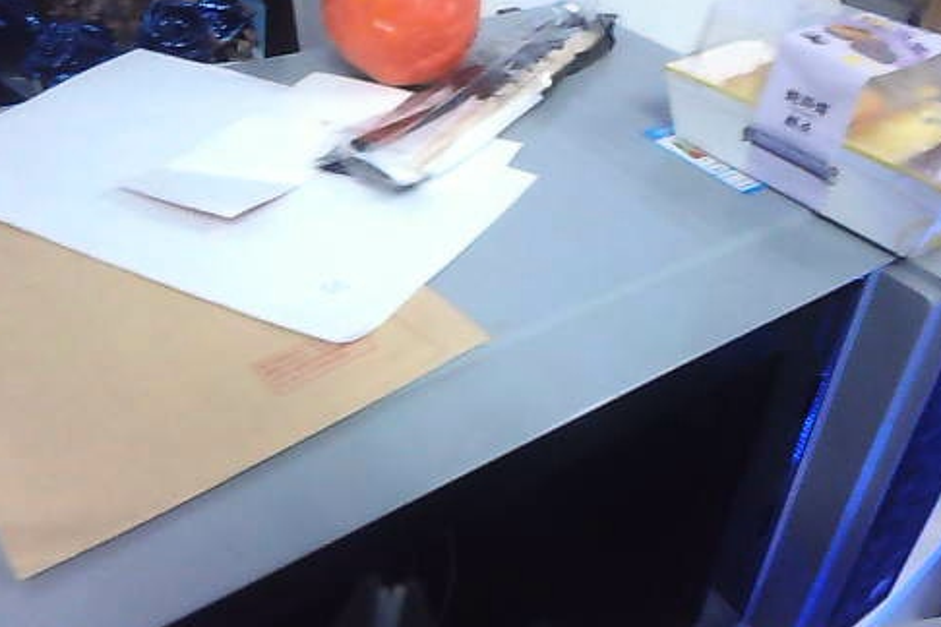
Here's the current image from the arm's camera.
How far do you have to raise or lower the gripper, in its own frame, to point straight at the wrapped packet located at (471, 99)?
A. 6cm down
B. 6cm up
A.

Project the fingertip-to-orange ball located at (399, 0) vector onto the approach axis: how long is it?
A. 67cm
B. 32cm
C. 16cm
B.

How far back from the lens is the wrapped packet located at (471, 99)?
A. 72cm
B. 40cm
B.

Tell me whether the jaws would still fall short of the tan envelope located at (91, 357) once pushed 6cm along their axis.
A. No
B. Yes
B.

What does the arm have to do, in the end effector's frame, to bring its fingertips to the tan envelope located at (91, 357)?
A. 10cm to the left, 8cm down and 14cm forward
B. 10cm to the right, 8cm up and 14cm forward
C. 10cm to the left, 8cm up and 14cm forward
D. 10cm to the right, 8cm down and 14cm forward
A.

